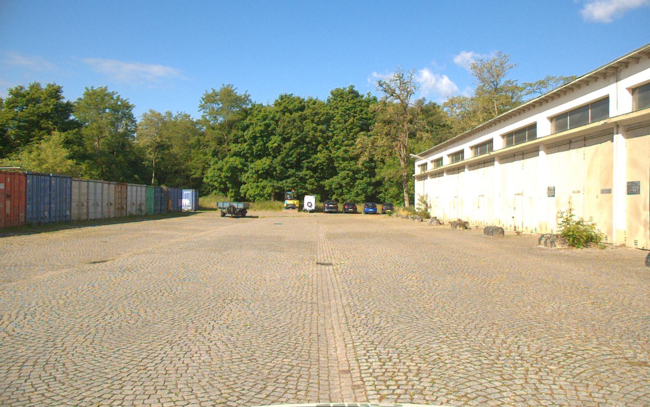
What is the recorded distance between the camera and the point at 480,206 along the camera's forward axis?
33114 mm

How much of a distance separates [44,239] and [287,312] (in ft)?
53.4

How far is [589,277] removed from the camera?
10565 mm

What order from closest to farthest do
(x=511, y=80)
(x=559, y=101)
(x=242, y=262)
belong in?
1. (x=242, y=262)
2. (x=559, y=101)
3. (x=511, y=80)

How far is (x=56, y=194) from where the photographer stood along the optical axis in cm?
2982

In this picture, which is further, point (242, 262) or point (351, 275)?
point (242, 262)

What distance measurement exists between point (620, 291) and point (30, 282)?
35.8 ft

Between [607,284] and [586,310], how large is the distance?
261 centimetres

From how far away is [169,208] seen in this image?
53824mm

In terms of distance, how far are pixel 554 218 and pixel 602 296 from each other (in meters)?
15.2

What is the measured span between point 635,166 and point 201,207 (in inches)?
2395

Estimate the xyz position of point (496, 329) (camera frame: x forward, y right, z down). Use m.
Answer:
(6.57, 2.00, 1.48)

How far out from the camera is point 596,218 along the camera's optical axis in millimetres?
19420

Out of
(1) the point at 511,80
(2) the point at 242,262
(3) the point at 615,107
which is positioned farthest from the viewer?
(1) the point at 511,80

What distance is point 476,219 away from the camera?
34004 mm

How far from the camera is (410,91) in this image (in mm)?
56438

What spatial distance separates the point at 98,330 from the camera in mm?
6577

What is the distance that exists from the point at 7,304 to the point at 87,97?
237 feet

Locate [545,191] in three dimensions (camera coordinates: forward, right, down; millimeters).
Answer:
(23565, 9288, -366)

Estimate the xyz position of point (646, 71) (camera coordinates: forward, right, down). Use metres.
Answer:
(16.19, 9.37, -3.64)

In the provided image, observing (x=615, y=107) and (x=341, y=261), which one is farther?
(x=615, y=107)

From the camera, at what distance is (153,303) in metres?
8.19

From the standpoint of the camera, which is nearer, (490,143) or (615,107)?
(615,107)
